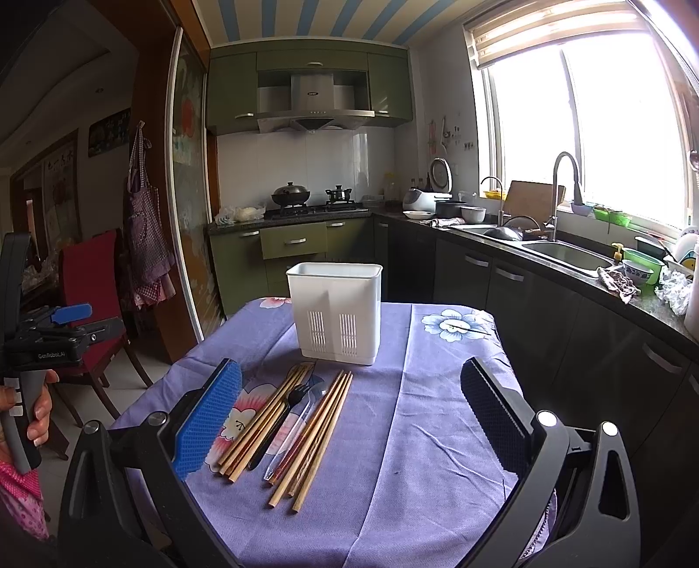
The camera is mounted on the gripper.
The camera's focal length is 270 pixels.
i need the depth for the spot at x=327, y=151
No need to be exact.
230 cm
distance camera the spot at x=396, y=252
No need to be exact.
175 cm
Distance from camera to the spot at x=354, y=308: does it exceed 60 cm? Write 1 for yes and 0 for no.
0
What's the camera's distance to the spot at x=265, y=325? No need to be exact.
59 cm
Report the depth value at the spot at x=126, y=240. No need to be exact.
110 cm
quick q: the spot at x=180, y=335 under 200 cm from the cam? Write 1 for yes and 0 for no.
1
